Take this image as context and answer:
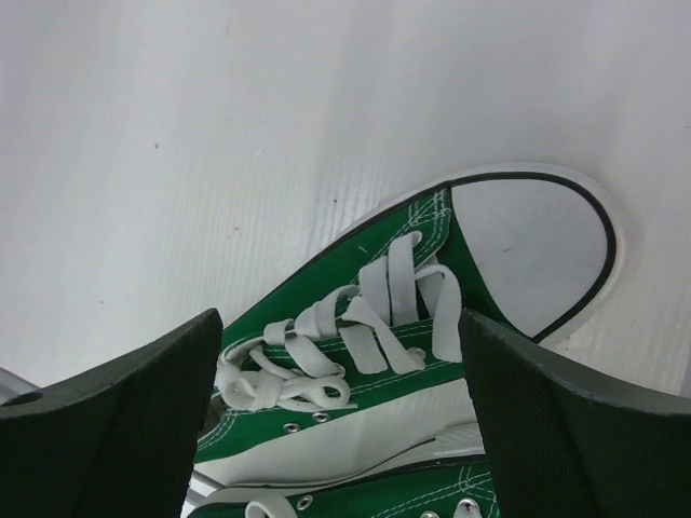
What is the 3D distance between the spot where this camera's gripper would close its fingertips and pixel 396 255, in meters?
0.040

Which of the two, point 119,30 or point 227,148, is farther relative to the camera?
point 119,30

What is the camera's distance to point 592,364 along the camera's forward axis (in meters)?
0.194

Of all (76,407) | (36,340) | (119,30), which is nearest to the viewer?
(76,407)

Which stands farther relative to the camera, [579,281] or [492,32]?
[492,32]

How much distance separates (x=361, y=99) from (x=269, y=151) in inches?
2.43

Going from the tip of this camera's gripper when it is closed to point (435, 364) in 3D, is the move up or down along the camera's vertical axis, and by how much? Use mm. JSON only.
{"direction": "down", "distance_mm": 23}

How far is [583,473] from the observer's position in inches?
2.77

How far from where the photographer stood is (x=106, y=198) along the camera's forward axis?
0.297m

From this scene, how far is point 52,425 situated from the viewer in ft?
0.203

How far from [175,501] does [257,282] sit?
0.159 metres

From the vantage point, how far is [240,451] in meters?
0.226

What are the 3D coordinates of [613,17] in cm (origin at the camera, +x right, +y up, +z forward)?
(12.0, 10.7, 18.4)

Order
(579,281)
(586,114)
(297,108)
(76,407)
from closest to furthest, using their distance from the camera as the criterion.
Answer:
1. (76,407)
2. (579,281)
3. (586,114)
4. (297,108)

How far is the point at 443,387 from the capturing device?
0.718ft

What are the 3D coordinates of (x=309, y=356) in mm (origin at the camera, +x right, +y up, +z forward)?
(-14, -39, 173)

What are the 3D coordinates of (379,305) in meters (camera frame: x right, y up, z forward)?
(0.015, -0.018, 0.170)

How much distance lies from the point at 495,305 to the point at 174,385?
0.394ft

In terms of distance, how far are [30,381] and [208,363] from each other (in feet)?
0.990

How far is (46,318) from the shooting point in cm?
32.7

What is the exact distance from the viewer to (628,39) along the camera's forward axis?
18.3 cm

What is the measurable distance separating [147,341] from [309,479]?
0.470 ft

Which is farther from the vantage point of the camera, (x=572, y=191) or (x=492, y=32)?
(x=492, y=32)

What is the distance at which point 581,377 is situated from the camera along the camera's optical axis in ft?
0.279

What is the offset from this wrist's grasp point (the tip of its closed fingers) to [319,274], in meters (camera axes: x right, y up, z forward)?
(-0.010, 0.014, 0.058)

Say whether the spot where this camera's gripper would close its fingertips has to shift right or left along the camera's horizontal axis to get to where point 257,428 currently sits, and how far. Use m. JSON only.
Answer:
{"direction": "left", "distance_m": 0.038}

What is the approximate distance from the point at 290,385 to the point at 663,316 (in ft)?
0.541
